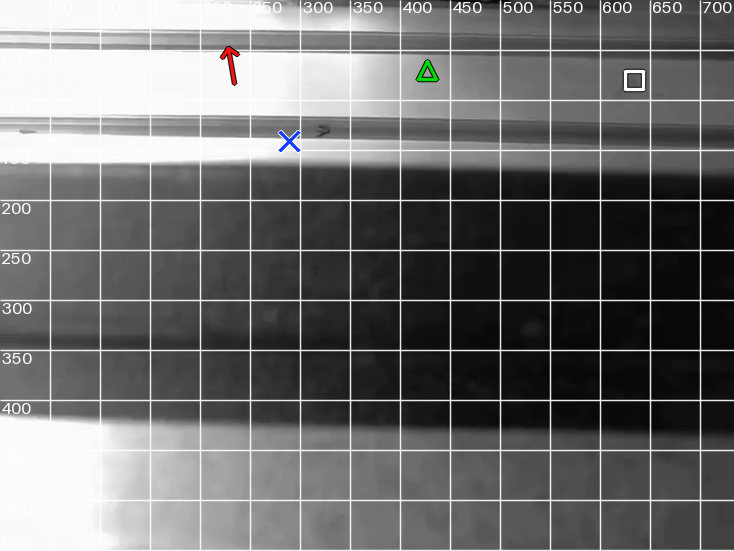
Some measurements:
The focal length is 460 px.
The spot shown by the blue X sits 0.200m from the camera.
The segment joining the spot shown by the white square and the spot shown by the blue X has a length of 0.154m.
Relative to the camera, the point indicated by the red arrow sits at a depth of 0.204m.
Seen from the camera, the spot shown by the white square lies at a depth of 0.198m.
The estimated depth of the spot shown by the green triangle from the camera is 0.201m.
